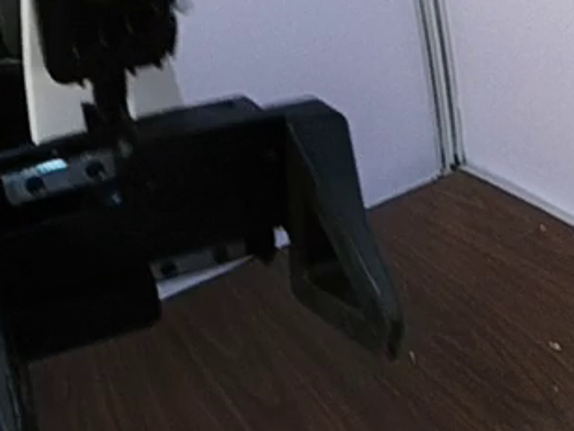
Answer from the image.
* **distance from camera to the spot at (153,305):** 20.7cm
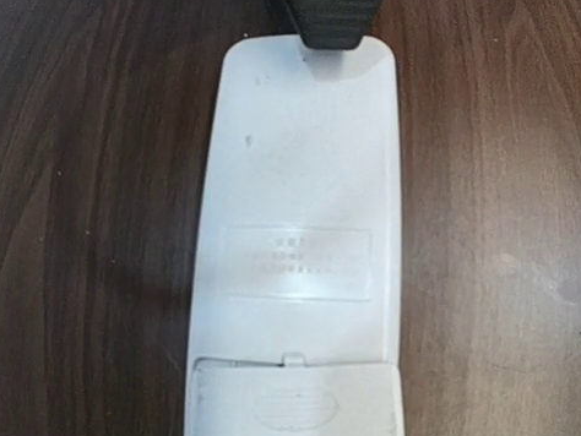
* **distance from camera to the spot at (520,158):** 12.0cm
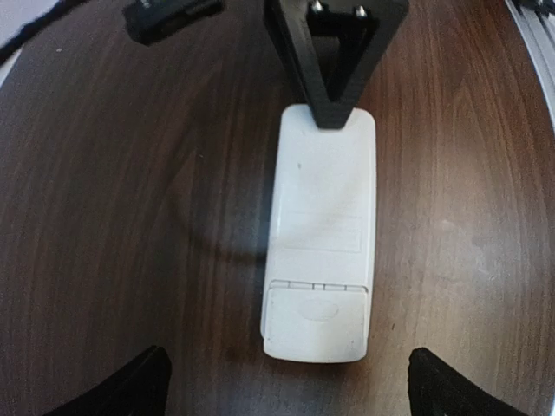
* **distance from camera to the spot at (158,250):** 17.1cm
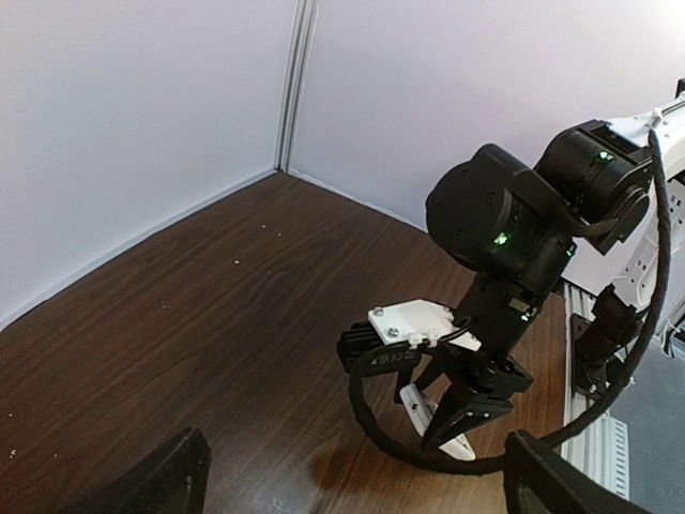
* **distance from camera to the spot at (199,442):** 8.9cm
